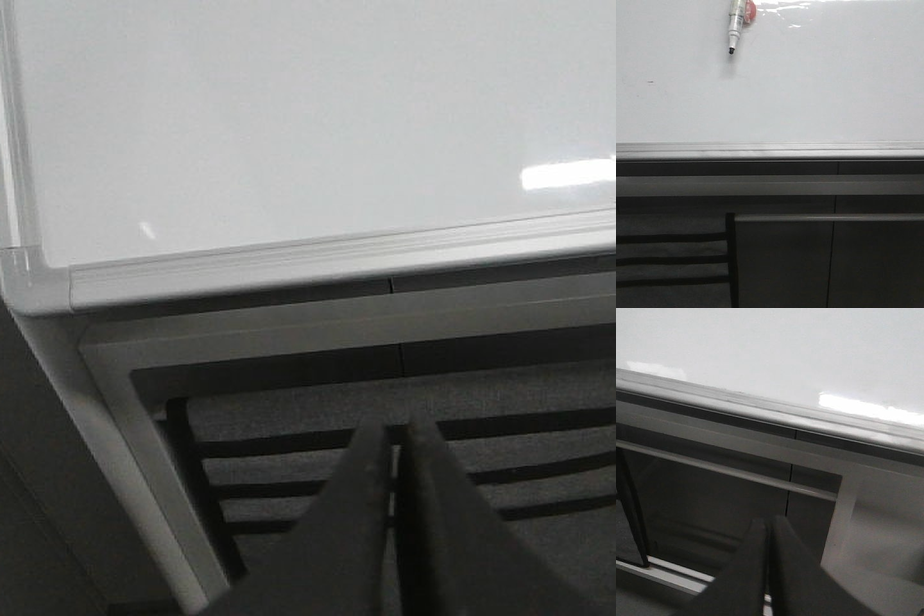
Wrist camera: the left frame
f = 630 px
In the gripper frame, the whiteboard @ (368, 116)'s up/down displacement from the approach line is 4.4 centimeters up.
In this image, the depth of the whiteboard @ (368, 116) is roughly 26.7 centimeters.
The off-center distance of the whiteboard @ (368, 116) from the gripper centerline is 0.8 centimeters left.
